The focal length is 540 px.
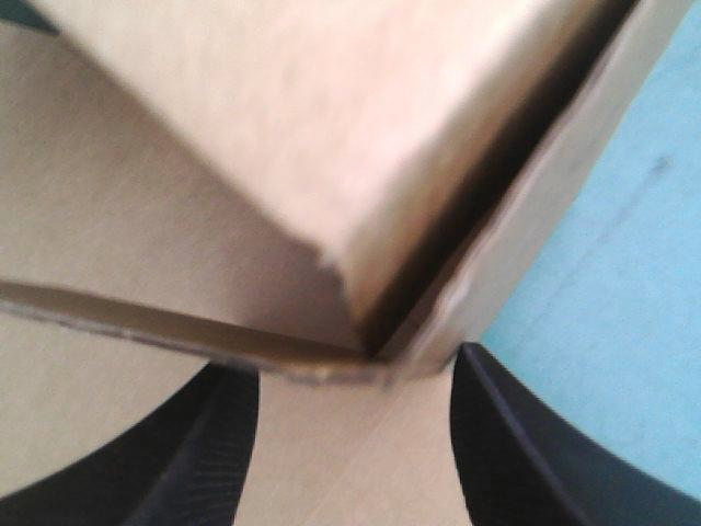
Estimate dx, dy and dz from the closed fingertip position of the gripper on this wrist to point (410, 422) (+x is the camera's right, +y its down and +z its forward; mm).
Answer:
(25, 48, 113)

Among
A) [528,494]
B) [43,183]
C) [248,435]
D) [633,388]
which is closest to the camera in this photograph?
[528,494]

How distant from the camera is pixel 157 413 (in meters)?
0.09

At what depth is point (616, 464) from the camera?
0.248ft

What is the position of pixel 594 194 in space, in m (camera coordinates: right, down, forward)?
(0.108, -0.019, 0.241)

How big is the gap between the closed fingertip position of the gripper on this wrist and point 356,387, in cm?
12.5

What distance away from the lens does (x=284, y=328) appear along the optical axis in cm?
25.3

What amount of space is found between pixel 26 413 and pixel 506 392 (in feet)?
0.84

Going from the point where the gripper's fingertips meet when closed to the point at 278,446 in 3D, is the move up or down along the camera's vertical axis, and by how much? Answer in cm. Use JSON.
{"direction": "down", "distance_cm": 6.1}

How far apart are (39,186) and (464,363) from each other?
0.27 meters

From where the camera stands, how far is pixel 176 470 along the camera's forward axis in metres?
0.07

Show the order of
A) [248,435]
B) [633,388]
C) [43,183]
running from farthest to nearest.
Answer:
1. [43,183]
2. [633,388]
3. [248,435]

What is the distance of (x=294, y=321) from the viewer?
0.25 m

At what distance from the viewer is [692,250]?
0.23 m

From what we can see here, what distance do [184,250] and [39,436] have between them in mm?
111

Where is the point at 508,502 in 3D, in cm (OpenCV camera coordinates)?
(2.5, 4.1, 8.4)

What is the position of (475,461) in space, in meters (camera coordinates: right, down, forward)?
(0.024, 0.042, 0.102)

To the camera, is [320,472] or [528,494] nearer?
[528,494]

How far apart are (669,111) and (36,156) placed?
0.32 metres

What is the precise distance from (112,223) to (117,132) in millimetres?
50

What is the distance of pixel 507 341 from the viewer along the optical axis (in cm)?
23.4

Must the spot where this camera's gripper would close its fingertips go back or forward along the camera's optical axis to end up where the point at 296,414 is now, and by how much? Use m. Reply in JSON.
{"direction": "forward", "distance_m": 0.122}

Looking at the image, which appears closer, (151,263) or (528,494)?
(528,494)

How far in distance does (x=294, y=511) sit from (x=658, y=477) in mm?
148

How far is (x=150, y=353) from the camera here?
0.861 ft

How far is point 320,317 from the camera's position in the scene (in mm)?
251
